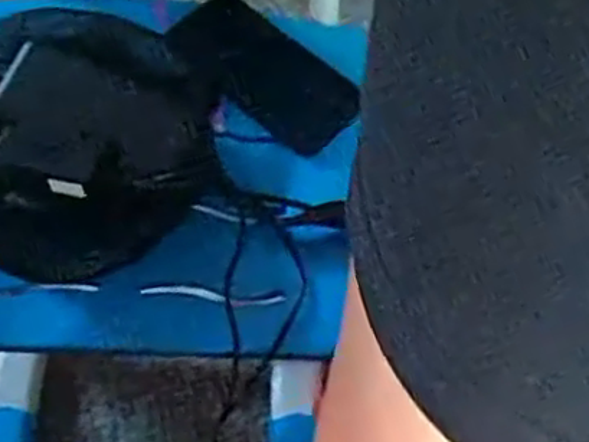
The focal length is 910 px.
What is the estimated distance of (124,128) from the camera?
2.315 feet

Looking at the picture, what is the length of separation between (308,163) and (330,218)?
72 millimetres

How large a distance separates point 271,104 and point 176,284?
169 mm

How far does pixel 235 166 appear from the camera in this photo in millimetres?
709

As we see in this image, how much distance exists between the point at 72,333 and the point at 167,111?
185 millimetres

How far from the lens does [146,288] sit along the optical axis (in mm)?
679

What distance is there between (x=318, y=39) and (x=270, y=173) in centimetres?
13.4

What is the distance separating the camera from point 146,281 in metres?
0.681

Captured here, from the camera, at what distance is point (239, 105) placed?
734mm

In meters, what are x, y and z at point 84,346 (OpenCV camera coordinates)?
(-0.151, 0.089, 0.664)

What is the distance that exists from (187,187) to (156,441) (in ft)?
1.372

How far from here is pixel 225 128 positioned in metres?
0.727

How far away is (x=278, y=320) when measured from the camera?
2.182 feet

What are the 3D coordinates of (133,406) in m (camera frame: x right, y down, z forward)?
(-0.177, 0.203, 1.023)

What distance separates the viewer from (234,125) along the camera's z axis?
2.390 ft

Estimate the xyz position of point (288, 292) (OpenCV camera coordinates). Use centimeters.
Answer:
(-0.4, 5.2, 67.0)

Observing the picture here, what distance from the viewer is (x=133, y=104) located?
0.709 meters
